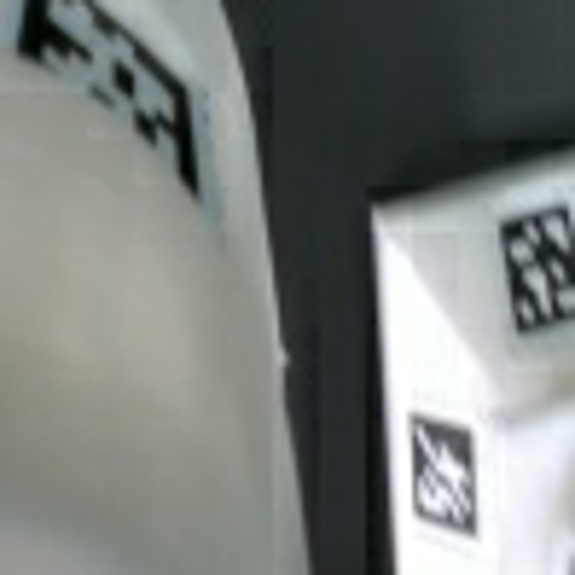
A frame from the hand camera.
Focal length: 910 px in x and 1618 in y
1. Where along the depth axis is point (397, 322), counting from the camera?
Approximately 26.7 cm.
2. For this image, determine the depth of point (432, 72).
Approximately 26.7 cm.
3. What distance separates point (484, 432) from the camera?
Approximately 26.2 cm.
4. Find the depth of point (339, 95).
Approximately 26.5 cm.
